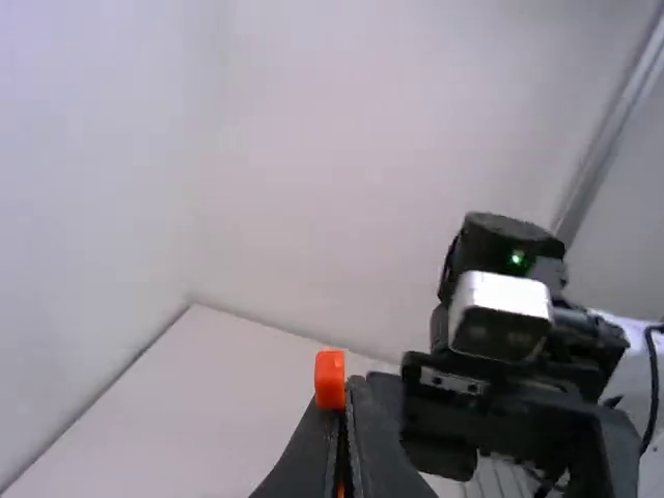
> In this picture, how far from the camera is the surface at (x=176, y=25)? [cm] No need to be exact. Answer in JSON.
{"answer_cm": 68}
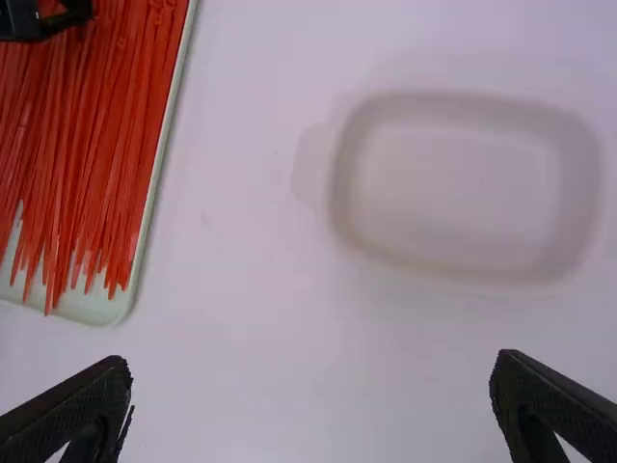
> In this picture, how far from the camera is the surface at (x=516, y=103)? [cm] No need to be exact. Answer in JSON.
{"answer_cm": 27}
